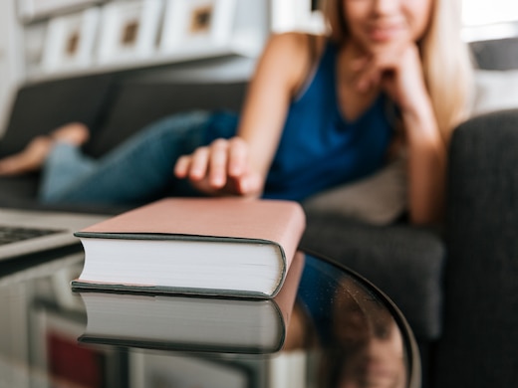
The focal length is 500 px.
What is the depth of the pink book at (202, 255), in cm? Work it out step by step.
Endpoints: (75, 236), (296, 247)
Actual span ≈ 15.6 cm
Span in pixels = √((296 - 75)² + (247 - 236)²) = 221 px
Depth = focal length × actual span / span in pixels = 500 × 15.6 / 221 = 35.3 cm
